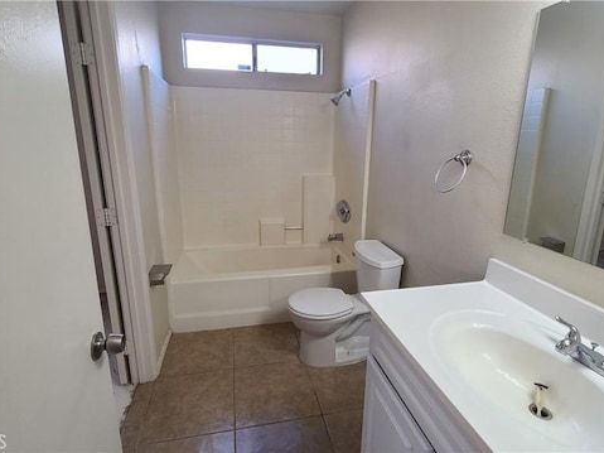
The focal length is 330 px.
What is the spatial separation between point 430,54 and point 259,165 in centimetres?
175

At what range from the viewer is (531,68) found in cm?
107

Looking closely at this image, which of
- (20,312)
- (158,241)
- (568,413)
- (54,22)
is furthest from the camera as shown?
(158,241)

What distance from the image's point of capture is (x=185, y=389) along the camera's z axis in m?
1.83

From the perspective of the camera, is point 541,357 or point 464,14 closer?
point 541,357

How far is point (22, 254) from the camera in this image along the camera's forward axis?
540 mm

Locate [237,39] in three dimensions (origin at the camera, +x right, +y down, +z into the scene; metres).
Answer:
(-0.53, -1.55, 2.78)

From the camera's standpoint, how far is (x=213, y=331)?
238cm

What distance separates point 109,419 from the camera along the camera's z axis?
0.87 metres

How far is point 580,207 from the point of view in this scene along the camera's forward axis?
38.1 inches

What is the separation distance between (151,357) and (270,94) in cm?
220

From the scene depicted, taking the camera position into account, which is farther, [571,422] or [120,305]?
[120,305]

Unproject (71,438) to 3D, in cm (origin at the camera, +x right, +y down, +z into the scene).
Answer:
(-45, 41, 66)

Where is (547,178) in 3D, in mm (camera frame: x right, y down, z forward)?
(798, -155, 1059)

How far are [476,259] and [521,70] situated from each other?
0.71 metres

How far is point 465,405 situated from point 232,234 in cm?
263

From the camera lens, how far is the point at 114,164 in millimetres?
1526

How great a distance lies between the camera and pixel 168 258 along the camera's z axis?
2349 millimetres

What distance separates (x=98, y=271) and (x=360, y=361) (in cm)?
226

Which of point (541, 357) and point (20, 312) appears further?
point (541, 357)

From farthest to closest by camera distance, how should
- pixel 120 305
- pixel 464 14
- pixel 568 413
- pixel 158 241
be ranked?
pixel 158 241, pixel 120 305, pixel 464 14, pixel 568 413

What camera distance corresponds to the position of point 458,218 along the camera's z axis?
145 cm

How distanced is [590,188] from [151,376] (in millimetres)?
2145
